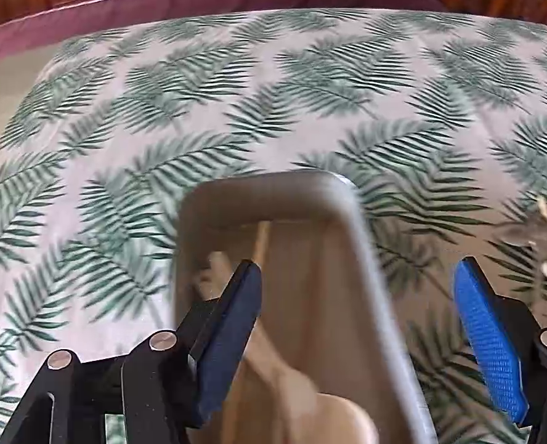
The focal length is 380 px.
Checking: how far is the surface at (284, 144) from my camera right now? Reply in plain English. That's 0.358 meters.
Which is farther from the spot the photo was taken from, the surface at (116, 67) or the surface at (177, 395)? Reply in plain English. It's the surface at (116, 67).
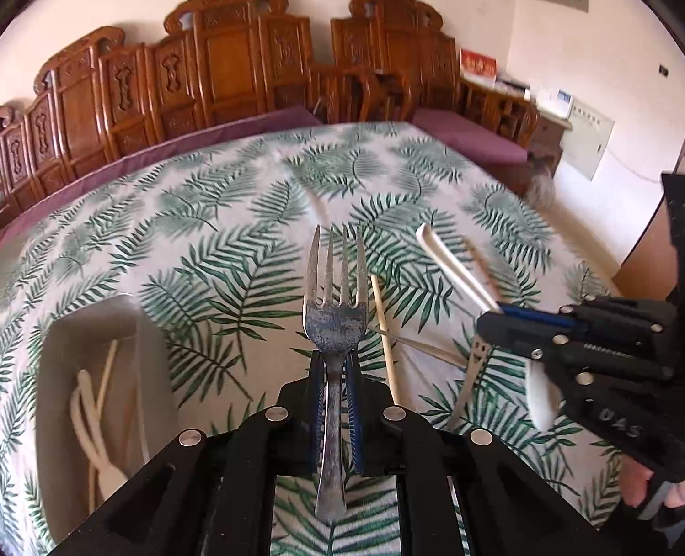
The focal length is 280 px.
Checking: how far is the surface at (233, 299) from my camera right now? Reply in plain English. That's 0.243 meters.
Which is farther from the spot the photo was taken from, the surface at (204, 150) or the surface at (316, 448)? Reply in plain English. It's the surface at (204, 150).
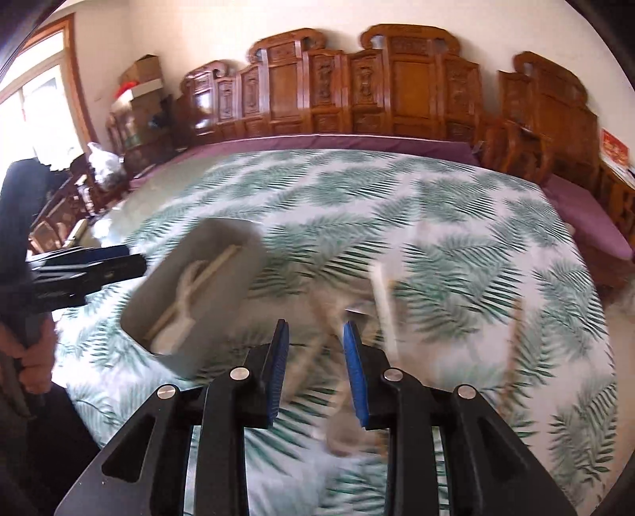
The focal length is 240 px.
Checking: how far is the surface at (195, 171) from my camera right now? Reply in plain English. That's 0.701 meters.
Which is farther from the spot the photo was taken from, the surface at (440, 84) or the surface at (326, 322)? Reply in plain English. It's the surface at (440, 84).
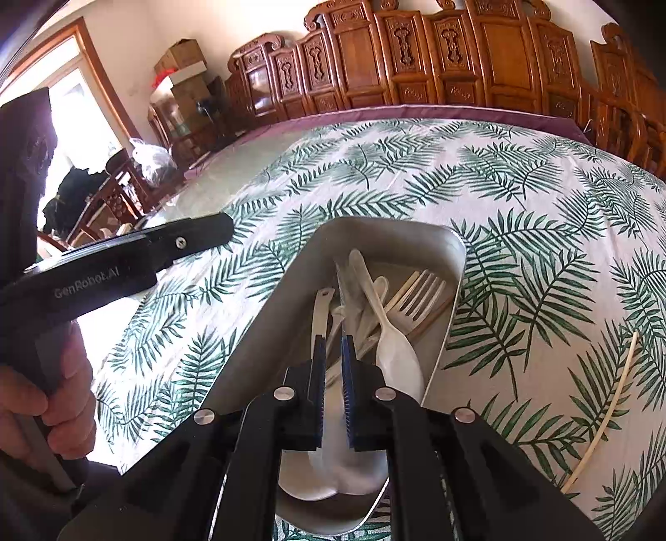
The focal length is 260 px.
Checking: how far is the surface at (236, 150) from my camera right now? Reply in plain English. That's 0.747 meters.
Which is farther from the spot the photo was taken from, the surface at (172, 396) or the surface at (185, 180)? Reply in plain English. It's the surface at (185, 180).
